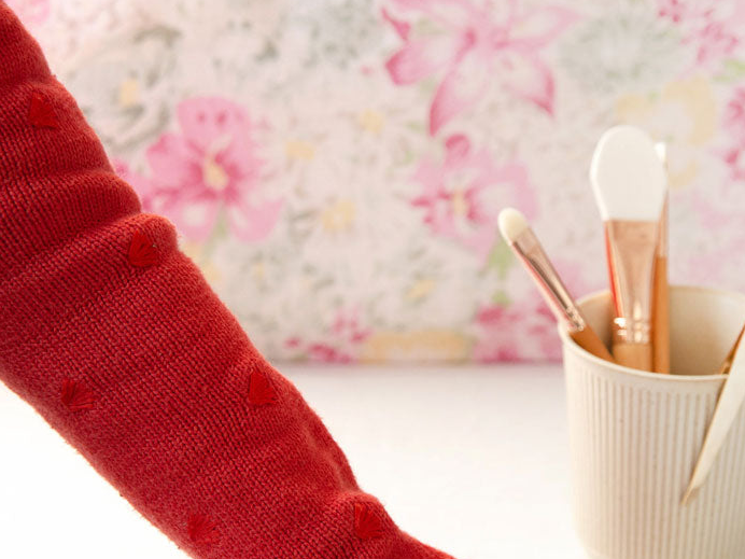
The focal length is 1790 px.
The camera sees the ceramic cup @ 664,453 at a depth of 65.2 centimetres.
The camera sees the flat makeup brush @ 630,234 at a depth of 65.5 centimetres.
